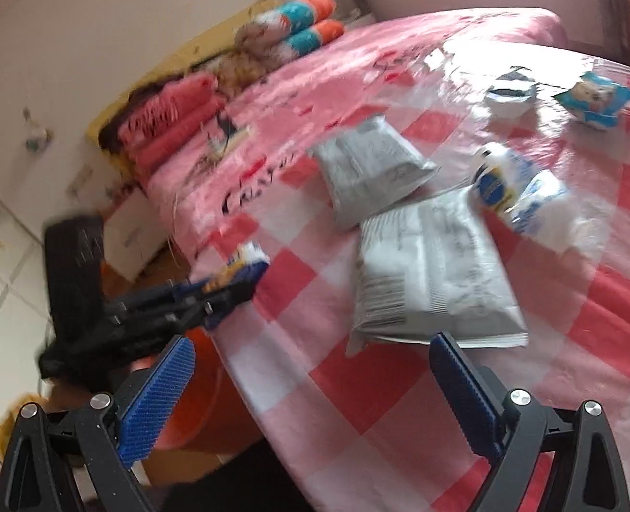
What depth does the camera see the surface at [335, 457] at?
14 centimetres
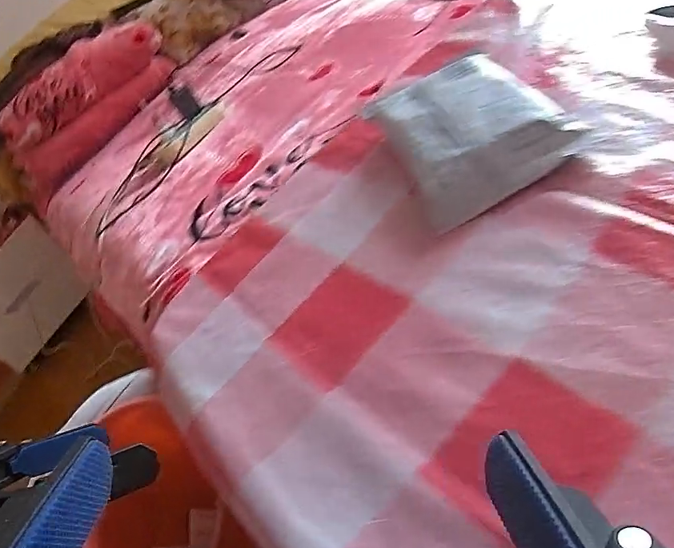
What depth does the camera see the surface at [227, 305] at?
28 centimetres
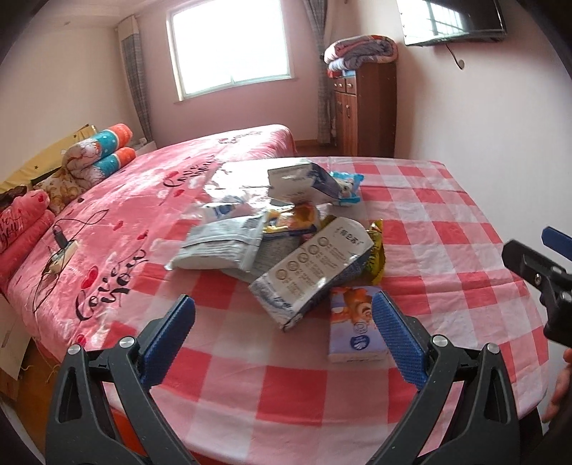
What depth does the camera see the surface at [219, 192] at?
44 centimetres
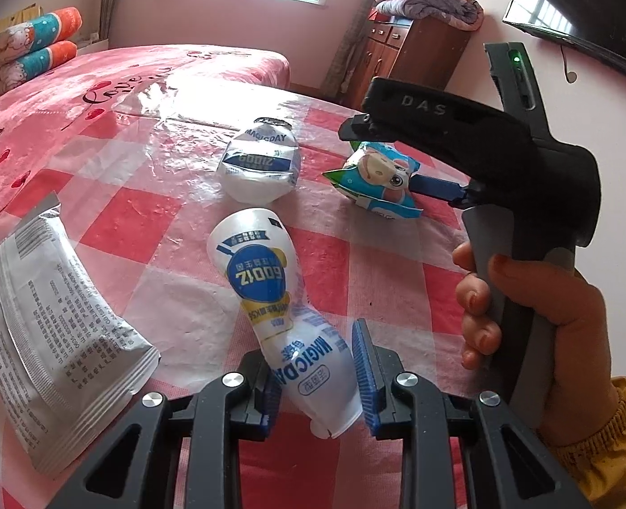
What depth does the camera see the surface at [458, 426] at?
6 centimetres
